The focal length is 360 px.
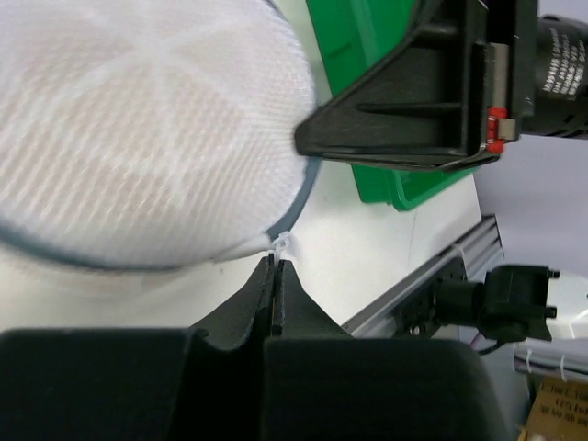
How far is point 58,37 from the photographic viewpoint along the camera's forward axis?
0.112 metres

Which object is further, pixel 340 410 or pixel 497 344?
pixel 497 344

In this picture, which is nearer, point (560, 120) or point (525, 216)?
point (560, 120)

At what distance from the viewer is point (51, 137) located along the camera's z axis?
0.109 meters

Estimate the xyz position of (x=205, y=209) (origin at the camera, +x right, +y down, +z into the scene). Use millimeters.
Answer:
(-33, -5, 136)

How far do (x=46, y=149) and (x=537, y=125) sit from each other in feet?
0.708

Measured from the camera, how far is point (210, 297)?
29.4 centimetres

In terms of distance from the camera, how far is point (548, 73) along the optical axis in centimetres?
16.6

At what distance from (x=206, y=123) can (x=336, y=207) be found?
0.283 meters

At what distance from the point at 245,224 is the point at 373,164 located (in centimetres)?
8.2

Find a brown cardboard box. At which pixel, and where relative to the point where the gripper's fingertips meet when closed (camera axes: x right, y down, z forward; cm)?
(559,404), offset (53.2, 34.2, 55.4)

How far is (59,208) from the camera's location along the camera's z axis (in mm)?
109

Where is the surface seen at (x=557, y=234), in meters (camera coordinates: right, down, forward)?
(0.477, 0.021, 0.641)

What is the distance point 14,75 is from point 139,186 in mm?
47

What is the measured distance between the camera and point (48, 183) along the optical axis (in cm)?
10.7

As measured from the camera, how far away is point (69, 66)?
11.3 cm

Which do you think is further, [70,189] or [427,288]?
[427,288]

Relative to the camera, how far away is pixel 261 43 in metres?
0.165
